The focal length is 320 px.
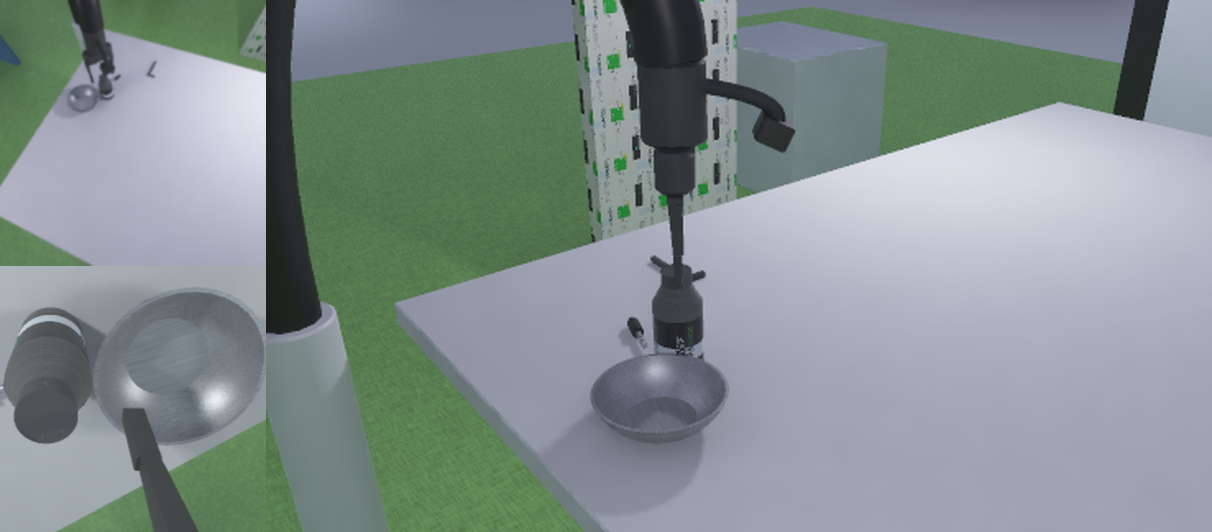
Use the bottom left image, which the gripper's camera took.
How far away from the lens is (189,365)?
0.267 meters

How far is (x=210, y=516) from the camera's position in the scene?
4.690 ft

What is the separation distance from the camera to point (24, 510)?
321 mm

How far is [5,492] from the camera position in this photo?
0.995ft

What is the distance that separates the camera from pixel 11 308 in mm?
216

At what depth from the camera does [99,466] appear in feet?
1.014
